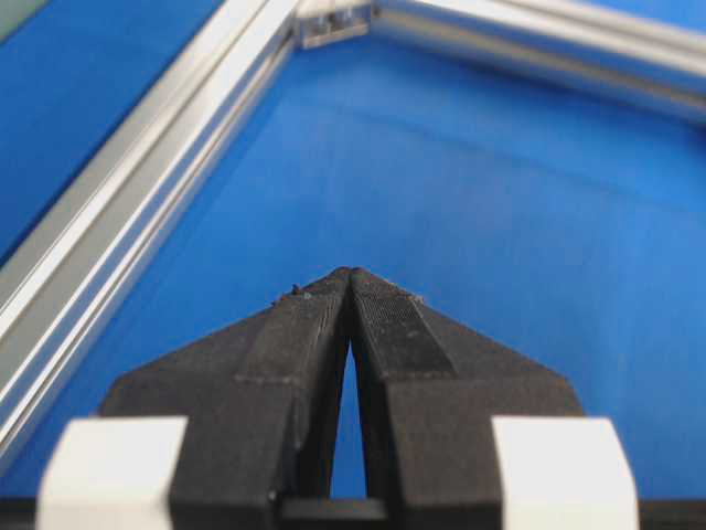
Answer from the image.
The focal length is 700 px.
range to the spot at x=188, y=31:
351 mm
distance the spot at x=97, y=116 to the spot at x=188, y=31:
71 mm
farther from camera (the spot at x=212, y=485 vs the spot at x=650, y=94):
The spot at x=650, y=94
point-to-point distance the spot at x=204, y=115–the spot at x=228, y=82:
23 mm
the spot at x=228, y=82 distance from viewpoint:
297 mm
